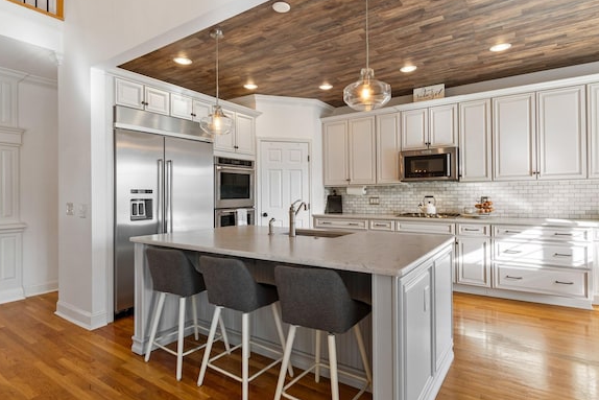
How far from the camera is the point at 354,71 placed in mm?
3998

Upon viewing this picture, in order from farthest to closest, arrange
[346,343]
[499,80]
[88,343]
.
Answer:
[499,80], [88,343], [346,343]

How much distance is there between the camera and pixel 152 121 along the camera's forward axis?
3573 mm

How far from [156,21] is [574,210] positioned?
4725 millimetres

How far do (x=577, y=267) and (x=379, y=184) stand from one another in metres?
2.42

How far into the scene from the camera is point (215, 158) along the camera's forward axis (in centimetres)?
433

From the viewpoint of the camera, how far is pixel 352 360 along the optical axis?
7.04ft

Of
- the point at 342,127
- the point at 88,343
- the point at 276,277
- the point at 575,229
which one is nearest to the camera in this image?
the point at 276,277

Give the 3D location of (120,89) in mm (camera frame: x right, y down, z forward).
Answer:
(-1754, -1089, 3361)

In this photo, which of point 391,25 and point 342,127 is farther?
point 342,127

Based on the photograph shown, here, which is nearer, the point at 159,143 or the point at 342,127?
the point at 159,143

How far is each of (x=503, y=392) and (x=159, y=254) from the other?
2357 mm

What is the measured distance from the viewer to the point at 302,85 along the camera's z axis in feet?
14.8

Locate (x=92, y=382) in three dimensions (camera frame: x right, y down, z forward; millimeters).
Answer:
(-1329, 1171, 2260)

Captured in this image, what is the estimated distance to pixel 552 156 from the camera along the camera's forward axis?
3.74 meters

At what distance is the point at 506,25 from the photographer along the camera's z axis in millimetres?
2861

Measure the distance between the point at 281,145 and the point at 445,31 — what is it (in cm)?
270

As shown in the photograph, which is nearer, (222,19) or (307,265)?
(307,265)

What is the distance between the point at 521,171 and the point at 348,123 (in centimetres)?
236

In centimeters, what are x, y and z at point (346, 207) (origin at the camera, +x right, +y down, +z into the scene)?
(78, 11, 555)

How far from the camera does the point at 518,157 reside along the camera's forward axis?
3924 mm

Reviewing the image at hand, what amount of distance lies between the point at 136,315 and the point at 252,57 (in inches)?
106

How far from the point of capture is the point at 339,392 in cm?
208
